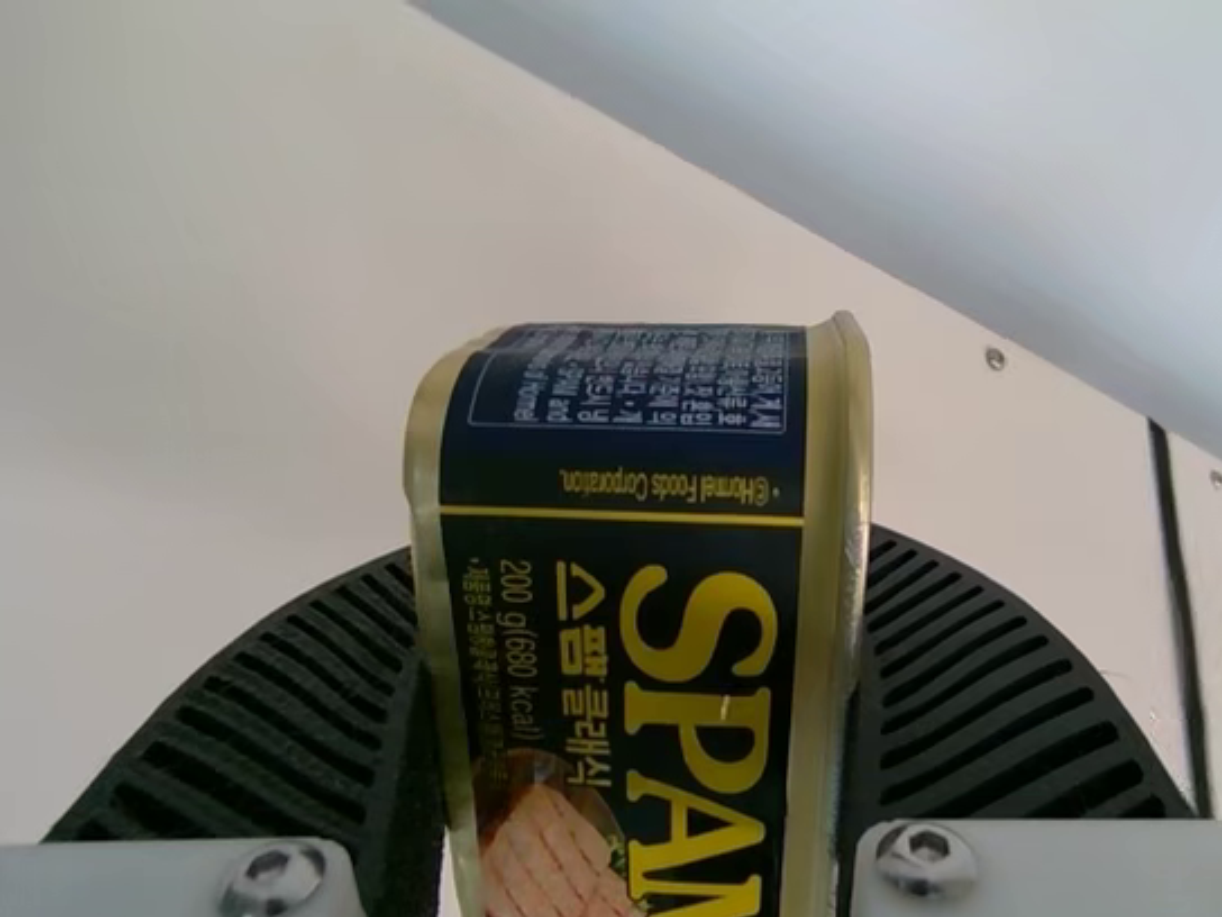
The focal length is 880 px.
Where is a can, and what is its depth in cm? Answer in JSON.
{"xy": [641, 495], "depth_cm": 9.0}
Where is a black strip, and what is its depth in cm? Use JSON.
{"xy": [1184, 634], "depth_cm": 52.9}
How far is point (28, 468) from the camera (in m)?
0.217
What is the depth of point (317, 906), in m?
0.064
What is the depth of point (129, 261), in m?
0.241
